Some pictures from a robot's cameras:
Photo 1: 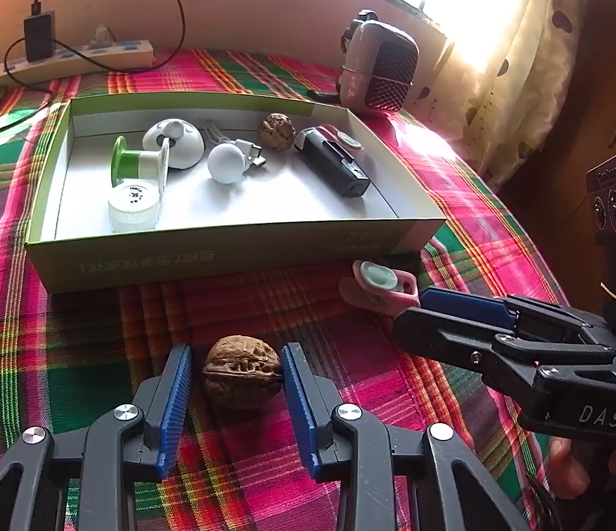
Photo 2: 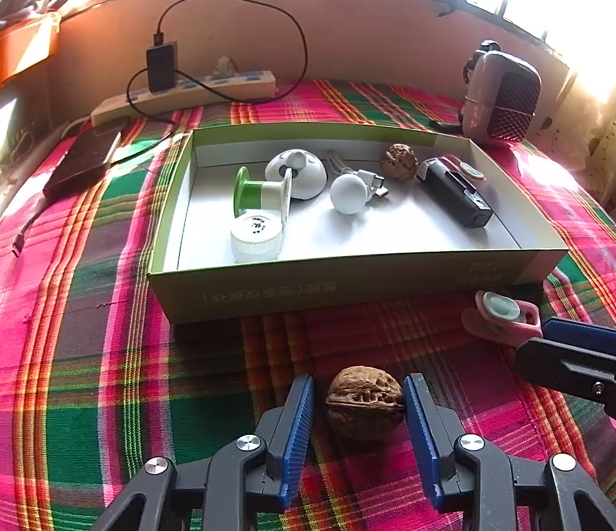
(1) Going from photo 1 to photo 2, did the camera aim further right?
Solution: no
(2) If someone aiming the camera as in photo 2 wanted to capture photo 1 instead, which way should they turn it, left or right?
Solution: right
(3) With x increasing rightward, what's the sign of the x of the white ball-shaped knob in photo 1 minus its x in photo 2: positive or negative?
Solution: negative
